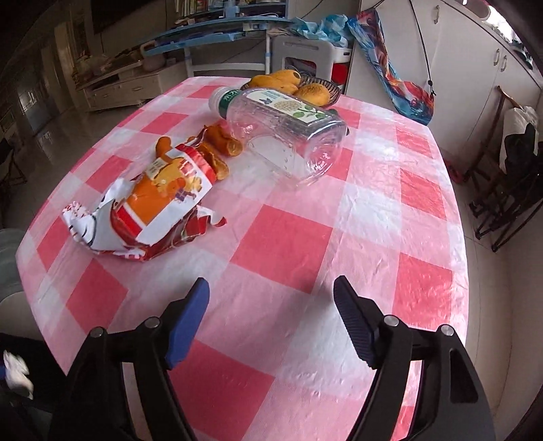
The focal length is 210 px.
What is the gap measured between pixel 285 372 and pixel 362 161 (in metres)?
0.21

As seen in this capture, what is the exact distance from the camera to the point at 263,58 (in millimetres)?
1016

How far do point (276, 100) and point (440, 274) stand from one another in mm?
206

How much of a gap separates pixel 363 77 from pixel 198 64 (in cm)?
113.2

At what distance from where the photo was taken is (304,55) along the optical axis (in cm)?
77.1

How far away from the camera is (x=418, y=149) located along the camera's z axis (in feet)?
0.74

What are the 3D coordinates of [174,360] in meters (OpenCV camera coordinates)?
(-0.037, 0.050, 0.061)

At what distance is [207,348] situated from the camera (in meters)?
0.11

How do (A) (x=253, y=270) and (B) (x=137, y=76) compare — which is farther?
(B) (x=137, y=76)

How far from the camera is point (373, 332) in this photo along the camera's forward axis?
0.221ft

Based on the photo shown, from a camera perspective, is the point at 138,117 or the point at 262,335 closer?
the point at 262,335

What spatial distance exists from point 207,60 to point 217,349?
66.86 inches

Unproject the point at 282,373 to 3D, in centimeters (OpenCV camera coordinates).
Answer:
(0.6, 8.5, 10.0)

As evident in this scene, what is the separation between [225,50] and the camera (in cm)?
104.7

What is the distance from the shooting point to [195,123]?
24.3cm

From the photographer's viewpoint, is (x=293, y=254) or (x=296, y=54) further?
(x=296, y=54)

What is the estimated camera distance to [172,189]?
0.13m

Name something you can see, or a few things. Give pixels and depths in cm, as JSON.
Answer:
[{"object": "desk", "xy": [291, 244], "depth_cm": 14.9}]
